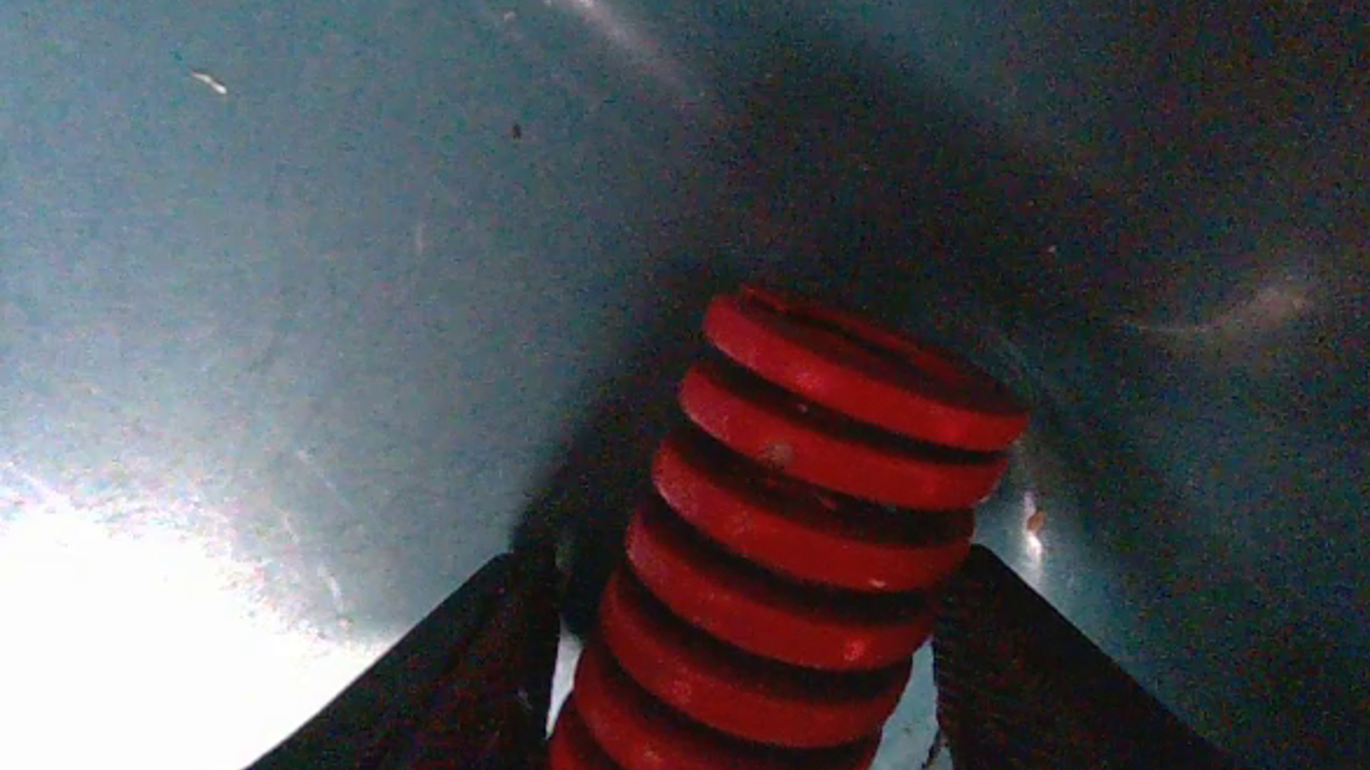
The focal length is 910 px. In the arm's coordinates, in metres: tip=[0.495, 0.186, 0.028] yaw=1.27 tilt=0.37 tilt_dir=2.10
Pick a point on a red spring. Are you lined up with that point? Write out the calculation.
Red spring: at (797, 537)
Spot straight below the gripper: (747, 590)
Error right in the image ≈ 0.000 m
Error up in the image ≈ 0.016 m
Image right, in the arm's axes = (cos(yaw), sin(yaw)) = (cos(1.27), sin(1.27)) = (0.296, 0.955)
Image up, in the arm's axes = (-sin(yaw), cos(yaw)) = (-0.955, 0.296)
Move = error right × image right + error up × image up = 0.000 × (0.296, 0.955) + 0.016 × (-0.955, 0.296) = (-0.015, 0.005) m
Target = tip + move = (0.495, 0.186) + (-0.015, 0.005) = (0.480, 0.191) m
Length of the move = √((-0.015)² + 0.005²) = 0.016 m
Lined up (within 0.02 m)? 0.016 < 0.02, so yes
